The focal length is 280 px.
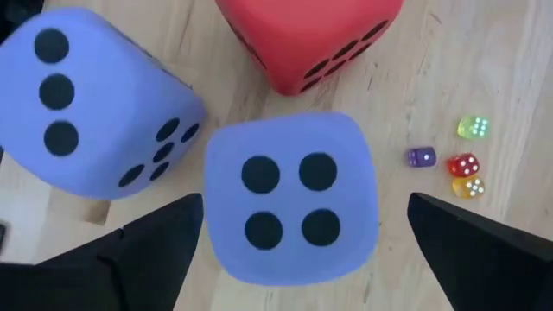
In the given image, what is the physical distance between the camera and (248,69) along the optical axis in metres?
0.204

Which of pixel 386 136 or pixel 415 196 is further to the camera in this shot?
pixel 386 136

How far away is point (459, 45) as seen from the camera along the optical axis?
199mm

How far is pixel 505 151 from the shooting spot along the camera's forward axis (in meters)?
0.198

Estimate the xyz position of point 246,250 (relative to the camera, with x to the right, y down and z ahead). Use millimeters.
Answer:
(-14, 41, 125)

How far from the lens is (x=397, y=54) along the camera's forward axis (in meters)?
0.201

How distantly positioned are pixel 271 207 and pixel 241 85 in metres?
0.112

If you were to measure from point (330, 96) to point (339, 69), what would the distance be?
2.0 centimetres

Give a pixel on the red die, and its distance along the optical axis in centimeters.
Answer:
(301, 34), 12.7 centimeters

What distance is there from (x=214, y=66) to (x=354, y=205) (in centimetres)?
14.3

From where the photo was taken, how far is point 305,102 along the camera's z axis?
0.666ft

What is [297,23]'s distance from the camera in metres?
0.124

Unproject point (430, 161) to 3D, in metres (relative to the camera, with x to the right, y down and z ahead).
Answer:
(0.102, 0.003, 0.189)

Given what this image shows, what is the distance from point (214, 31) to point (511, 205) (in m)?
0.246

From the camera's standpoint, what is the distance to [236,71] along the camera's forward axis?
0.204m

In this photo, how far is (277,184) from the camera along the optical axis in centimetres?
12.4

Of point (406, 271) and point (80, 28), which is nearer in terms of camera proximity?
point (80, 28)

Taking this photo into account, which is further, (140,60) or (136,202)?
(136,202)
